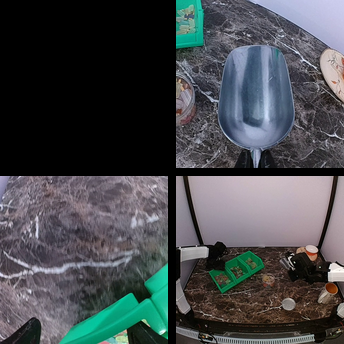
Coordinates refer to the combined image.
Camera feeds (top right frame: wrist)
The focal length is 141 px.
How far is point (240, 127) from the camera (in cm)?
9.9
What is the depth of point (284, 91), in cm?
11.1
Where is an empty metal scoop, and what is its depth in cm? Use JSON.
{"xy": [255, 104], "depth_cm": 11.5}
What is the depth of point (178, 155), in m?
0.202
